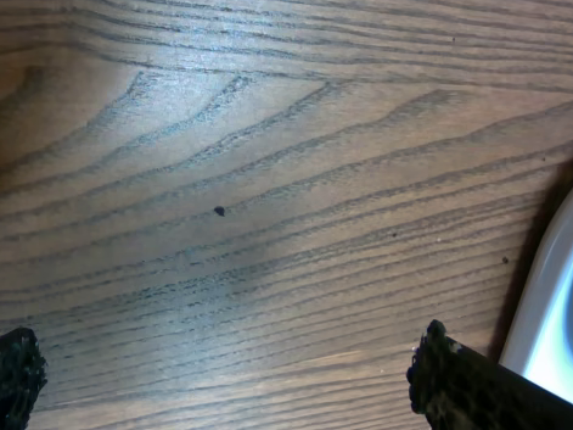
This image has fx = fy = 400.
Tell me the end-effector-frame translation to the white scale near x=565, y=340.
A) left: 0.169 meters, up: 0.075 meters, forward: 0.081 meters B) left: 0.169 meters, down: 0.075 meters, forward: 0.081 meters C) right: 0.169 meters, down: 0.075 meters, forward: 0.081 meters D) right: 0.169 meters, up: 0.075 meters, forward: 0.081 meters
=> C)
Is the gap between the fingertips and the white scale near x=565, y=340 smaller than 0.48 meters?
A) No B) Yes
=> B)
